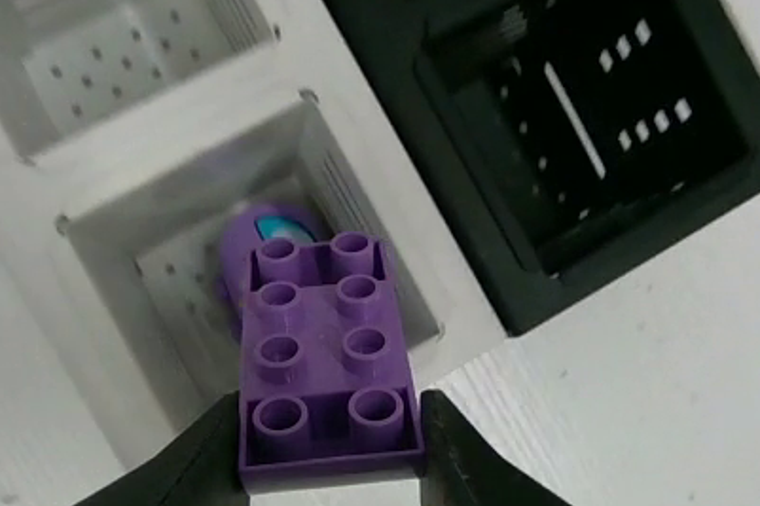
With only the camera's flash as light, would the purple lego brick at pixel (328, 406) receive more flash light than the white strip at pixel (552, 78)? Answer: yes
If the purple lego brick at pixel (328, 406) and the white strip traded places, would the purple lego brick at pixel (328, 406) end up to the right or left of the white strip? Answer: right
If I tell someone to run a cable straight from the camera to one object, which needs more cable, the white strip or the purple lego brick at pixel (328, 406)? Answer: the white strip
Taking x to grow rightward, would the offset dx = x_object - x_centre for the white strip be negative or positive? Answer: positive
